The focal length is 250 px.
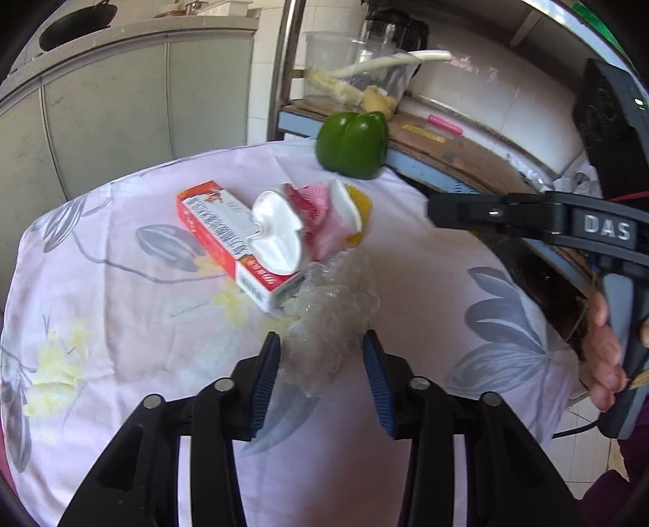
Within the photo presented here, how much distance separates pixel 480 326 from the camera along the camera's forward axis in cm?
17.8

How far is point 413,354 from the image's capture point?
6.11 inches

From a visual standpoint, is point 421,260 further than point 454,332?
Yes

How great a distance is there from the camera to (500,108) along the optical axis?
0.446 m

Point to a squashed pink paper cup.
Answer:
(312, 219)

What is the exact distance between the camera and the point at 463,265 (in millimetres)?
221

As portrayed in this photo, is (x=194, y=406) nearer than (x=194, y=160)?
Yes

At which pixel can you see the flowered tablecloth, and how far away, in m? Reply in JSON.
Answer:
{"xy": [121, 324], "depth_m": 0.128}

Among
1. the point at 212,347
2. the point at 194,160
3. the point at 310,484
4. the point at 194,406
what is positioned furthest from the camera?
the point at 194,160

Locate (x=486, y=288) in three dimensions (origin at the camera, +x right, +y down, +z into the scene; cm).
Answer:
(15.7, 1.3, 20.4)

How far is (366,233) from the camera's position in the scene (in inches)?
9.04

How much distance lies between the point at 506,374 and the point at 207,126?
1024 mm

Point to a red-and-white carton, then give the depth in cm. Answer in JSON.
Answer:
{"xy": [227, 239], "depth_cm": 16.3}

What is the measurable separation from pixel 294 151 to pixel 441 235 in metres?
0.212

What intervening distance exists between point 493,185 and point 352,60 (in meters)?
0.364

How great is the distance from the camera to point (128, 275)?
15.3 centimetres

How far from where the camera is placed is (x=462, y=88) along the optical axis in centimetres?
47.1

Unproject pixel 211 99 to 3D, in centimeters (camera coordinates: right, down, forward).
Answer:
(-39.6, -62.5, 66.0)

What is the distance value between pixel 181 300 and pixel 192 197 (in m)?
0.091

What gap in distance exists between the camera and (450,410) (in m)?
0.062
